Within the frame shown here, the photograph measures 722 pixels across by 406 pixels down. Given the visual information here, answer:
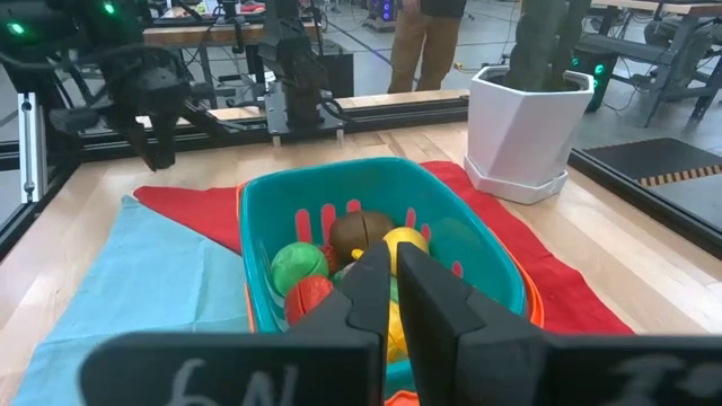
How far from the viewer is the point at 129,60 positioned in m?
0.415

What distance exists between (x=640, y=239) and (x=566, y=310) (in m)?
0.167

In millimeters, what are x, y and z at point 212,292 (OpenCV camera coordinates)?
(-135, 83, 333)

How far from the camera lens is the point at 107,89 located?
1.394ft

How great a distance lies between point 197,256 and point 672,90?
410.5 cm

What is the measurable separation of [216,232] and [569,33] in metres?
0.441

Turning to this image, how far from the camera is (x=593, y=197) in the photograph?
0.475 meters

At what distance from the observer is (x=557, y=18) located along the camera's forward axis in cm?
38.0

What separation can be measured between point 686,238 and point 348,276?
487 millimetres

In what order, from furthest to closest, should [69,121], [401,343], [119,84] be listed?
1. [119,84]
2. [69,121]
3. [401,343]

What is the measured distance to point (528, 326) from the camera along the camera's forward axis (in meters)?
0.062

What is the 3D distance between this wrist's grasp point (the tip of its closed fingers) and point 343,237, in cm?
24.1

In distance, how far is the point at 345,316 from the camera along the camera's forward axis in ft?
0.209

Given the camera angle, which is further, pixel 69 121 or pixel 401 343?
pixel 69 121

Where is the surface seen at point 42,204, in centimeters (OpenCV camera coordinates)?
(-40.7, 0.5, 46.3)

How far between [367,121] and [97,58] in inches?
15.41

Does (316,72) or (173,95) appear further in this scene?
(316,72)

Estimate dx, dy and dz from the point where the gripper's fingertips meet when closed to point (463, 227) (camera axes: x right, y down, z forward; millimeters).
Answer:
(66, 1, 167)

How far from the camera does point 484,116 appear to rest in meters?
0.439

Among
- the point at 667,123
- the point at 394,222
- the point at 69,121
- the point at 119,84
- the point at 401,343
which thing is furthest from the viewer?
the point at 667,123

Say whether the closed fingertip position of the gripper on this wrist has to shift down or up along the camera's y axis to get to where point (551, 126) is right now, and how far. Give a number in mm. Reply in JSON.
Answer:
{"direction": "up", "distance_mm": 101}

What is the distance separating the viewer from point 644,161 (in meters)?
2.547

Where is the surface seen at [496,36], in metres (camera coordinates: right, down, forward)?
(1.871, -2.264, 5.005)

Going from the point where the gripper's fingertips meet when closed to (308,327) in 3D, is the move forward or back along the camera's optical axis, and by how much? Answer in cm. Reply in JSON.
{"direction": "back", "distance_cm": 5.0}

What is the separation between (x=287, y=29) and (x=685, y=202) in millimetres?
2593

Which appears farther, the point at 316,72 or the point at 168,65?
the point at 316,72

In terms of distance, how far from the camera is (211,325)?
30.3 centimetres
